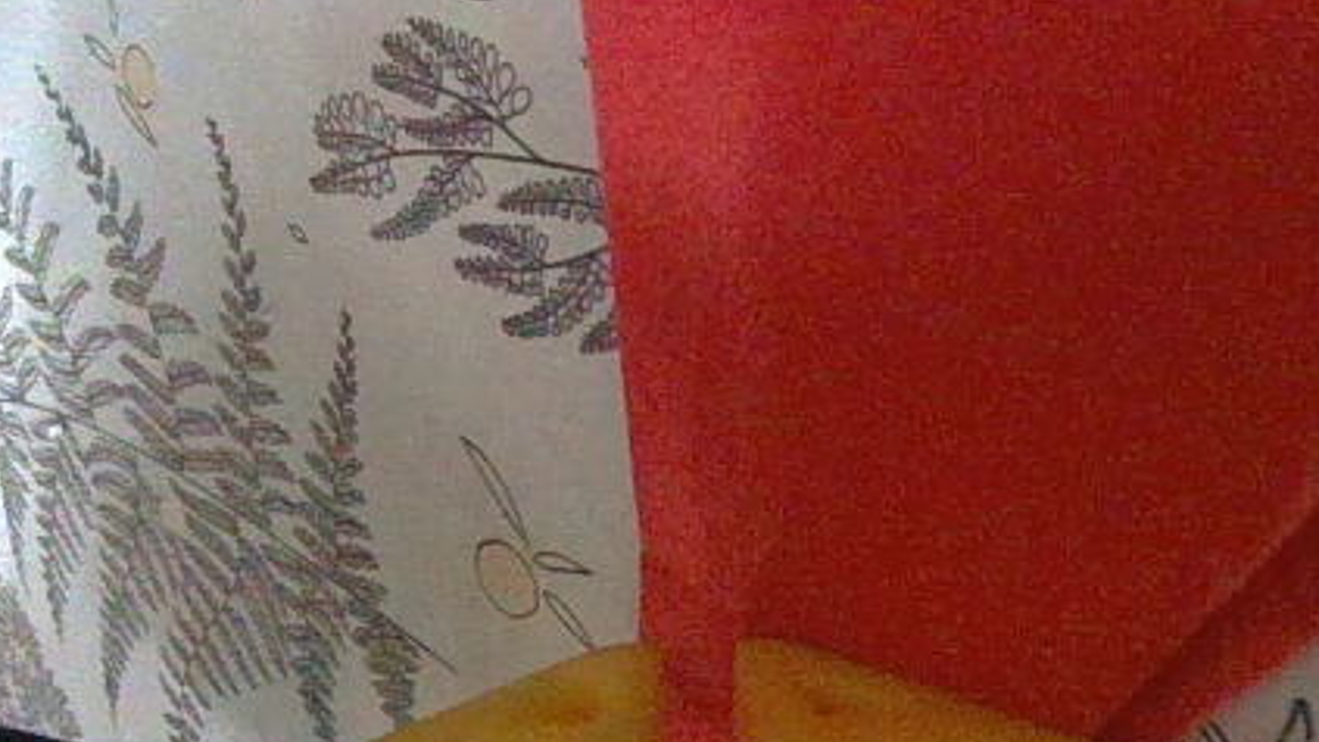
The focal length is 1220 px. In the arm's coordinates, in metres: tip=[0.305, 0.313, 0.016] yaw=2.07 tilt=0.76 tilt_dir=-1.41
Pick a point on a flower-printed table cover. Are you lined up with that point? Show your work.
Flower-printed table cover: at (154, 394)
Spot straight below the gripper: (719, 692)
Gap right in the picture ≈ -0.095 m
Gap up in the picture ≈ 0.004 m
Picture right, in the arm's axes = (cos(yaw), sin(yaw)) = (cos(2.07), sin(2.07)) = (-0.479, 0.878)
Picture up, in the arm's axes = (-sin(yaw), cos(yaw)) = (-0.878, -0.479)
Move = gap right × picture right + gap up × picture up = -0.095 × (-0.479, 0.878) + 0.004 × (-0.878, -0.479) = (0.042, -0.085) m
Goal = tip + move = (0.305, 0.313) + (0.042, -0.085) = (0.347, 0.228) m
Distance to move = √(0.042² + (-0.085)²) = 0.095 m
Lined up (within 0.02 m)? 0.095 ≥ 0.02, so no
